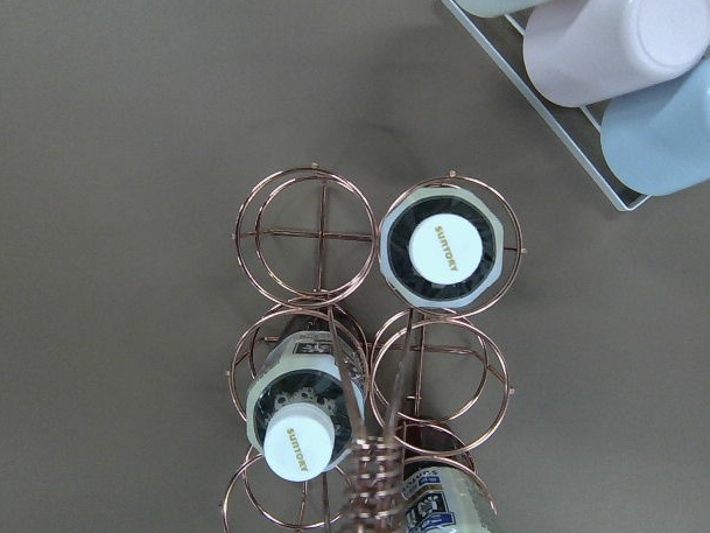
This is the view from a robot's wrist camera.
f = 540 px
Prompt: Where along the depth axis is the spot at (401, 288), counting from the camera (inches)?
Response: roughly 10.5 in

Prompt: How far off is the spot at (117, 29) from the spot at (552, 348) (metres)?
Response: roughly 0.435 m

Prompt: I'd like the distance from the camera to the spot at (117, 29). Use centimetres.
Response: roughly 43.5 cm

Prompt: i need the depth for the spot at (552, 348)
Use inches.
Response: roughly 17.4 in

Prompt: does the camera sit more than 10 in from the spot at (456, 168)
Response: yes

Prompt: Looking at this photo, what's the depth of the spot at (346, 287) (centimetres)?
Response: roughly 44.1 cm

